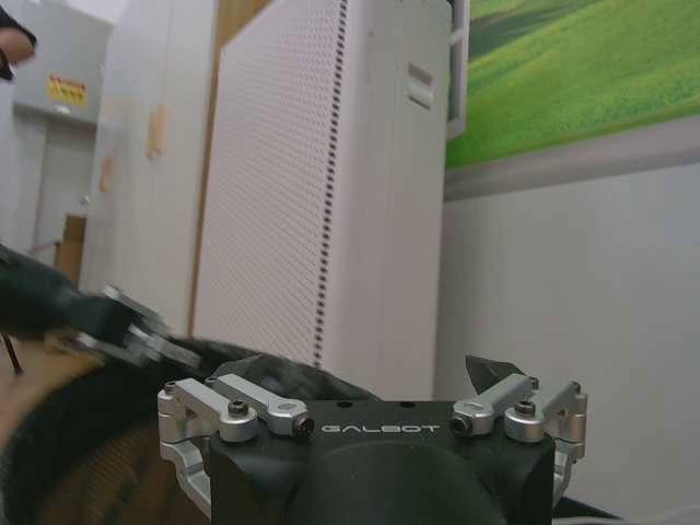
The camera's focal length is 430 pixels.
Prompt: I want to know how far the surface at (498, 181) is from the camera. Reply in plain English.
Response: About 1.023 m.

Prompt: What's the z-distance of the surface at (334, 123) from the camera? Reply in plain English.
Response: Roughly 0.731 m.

Prompt: Guess how far the surface at (592, 44) is from the lens. Reply in plain English.
Response: It's about 0.882 m away.

Prompt: From the camera's point of view, is the surface at (649, 147) more than 0.5 m away?
Response: yep

Prompt: I'd like the distance from the camera to the surface at (395, 238). Reply in plain English.
Response: 0.792 m, roughly.

Prompt: Is the surface at (144, 20) set back farther from the camera than the surface at (60, 232)?
Response: nope

